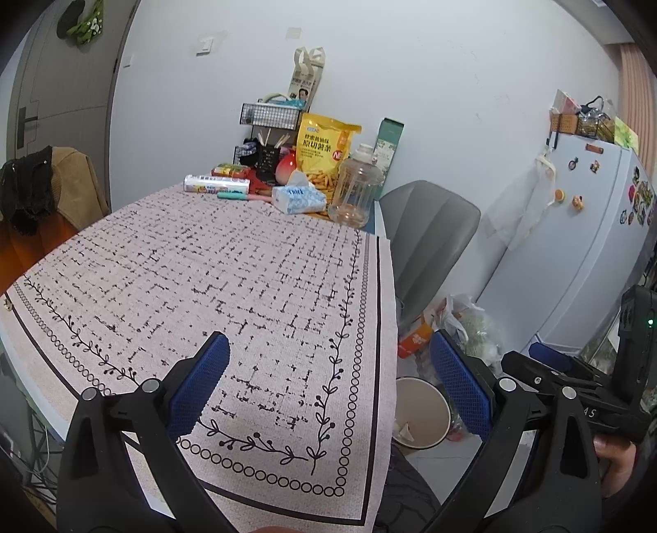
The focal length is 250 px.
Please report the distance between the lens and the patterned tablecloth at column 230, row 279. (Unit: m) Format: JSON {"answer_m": 0.389}
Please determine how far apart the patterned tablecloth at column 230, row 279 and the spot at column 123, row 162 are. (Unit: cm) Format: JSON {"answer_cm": 166.1}
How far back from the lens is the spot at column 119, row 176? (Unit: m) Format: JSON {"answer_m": 1.264}
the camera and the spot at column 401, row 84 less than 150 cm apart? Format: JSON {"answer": true}
